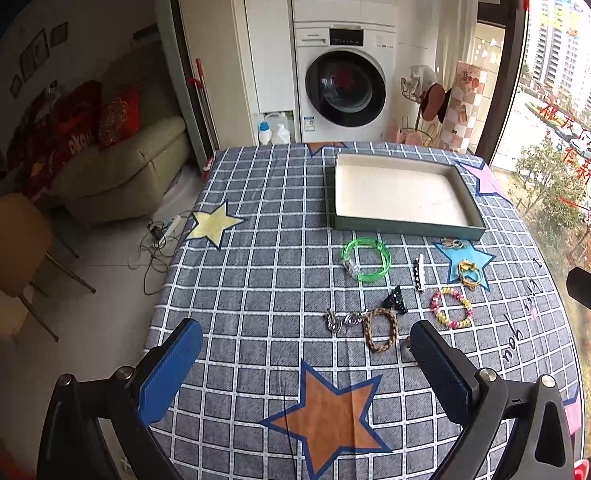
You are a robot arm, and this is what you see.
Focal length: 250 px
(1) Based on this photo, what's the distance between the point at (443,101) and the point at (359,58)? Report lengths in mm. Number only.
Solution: 500
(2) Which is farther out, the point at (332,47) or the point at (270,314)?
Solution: point at (332,47)
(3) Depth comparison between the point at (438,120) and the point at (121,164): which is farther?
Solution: point at (438,120)
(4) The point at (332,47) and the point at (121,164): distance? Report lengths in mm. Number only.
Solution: 1261
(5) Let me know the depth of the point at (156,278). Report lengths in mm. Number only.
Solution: 1056
